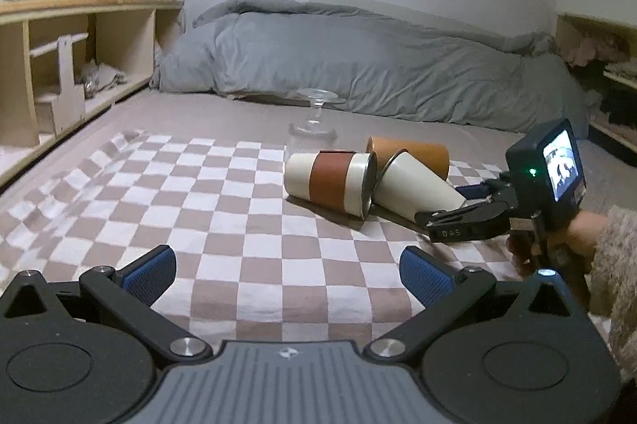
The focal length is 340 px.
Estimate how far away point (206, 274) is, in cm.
30.2
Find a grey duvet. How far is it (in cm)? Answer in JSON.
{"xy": [271, 47], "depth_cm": 109.5}
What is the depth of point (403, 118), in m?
1.133
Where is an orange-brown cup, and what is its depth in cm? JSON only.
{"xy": [337, 181], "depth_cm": 38.9}
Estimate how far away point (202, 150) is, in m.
0.543
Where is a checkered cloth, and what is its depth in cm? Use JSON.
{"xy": [269, 267], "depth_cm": 32.1}
